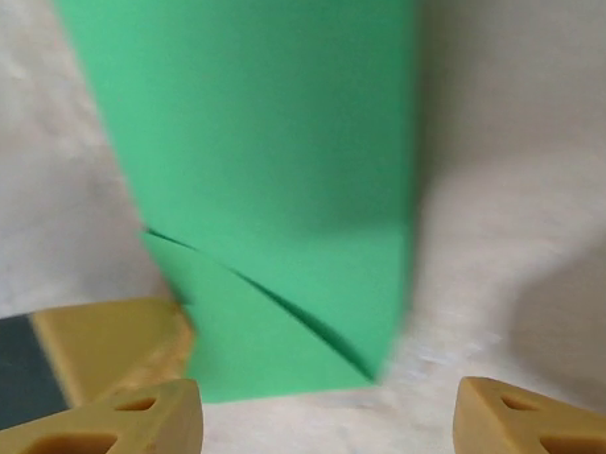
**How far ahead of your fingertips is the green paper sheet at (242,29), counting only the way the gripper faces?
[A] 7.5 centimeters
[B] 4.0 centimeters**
B

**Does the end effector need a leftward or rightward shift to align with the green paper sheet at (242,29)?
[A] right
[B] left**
B

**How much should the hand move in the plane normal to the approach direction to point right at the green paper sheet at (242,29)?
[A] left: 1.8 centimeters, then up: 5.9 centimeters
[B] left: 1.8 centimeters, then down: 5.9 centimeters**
A

